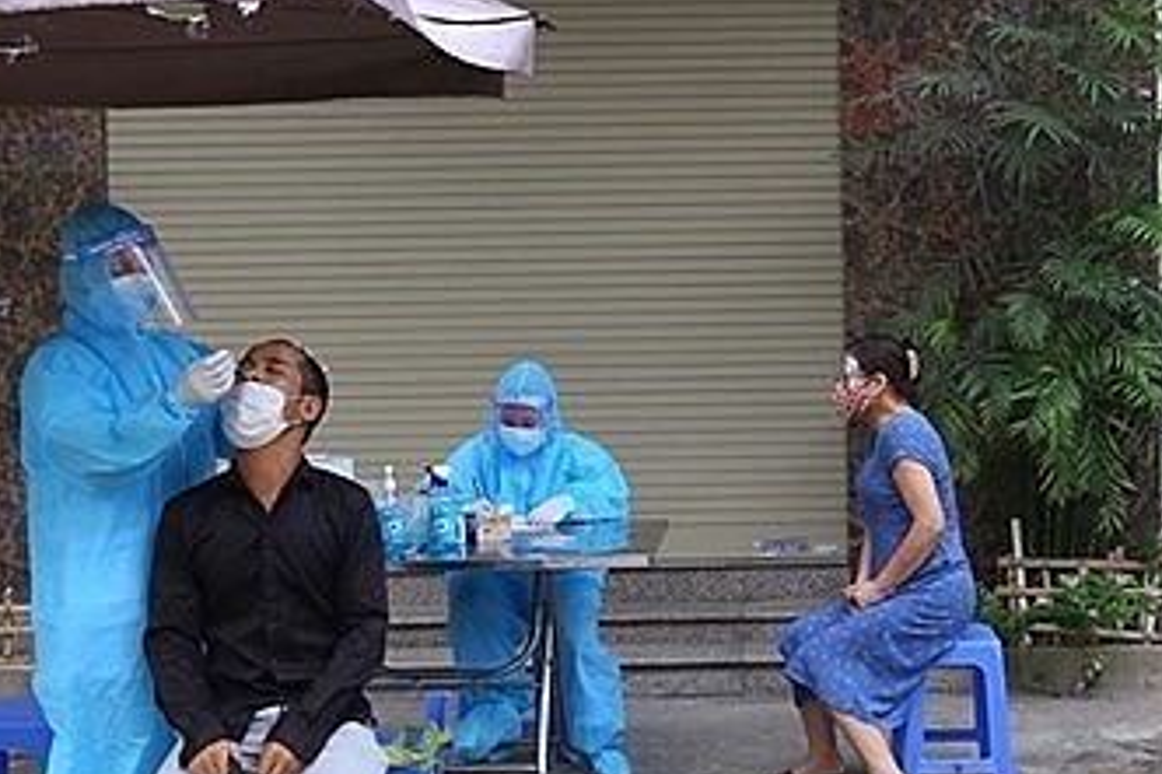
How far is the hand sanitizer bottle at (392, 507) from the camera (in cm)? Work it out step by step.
Opposite edges: (388, 464), (399, 563)
True span: about 28.1 cm
Span in the image = sqrt((399 - 388)^2 + (563 - 464)^2) = 100 px
Focal length: about 1910 px
Depth = focal length * true span / span in the image = 1910 * 28.1 / 100 = 536.7 cm
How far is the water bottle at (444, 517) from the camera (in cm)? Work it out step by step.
Opposite edges: (446, 465), (447, 558)
True span: about 26.5 cm
Span in the image = sqrt((447 - 446)^2 + (558 - 465)^2) = 93 px
Depth = focal length * true span / span in the image = 1910 * 26.5 / 93 = 544.2 cm
